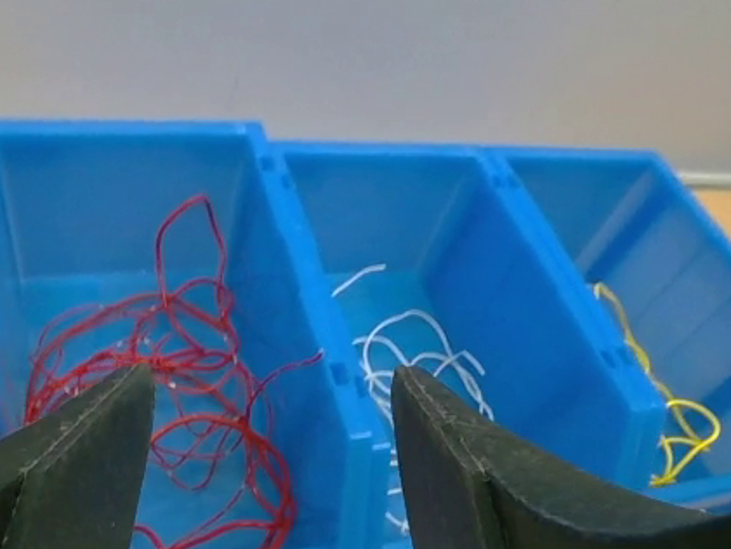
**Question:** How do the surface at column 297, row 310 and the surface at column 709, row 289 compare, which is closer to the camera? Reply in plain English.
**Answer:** That would be the surface at column 297, row 310.

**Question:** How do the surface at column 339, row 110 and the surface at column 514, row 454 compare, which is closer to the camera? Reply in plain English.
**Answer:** That would be the surface at column 514, row 454.

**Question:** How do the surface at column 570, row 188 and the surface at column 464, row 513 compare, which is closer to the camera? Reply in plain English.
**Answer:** That would be the surface at column 464, row 513.

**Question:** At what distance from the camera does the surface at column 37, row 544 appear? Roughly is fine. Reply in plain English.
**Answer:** 8 cm, roughly.

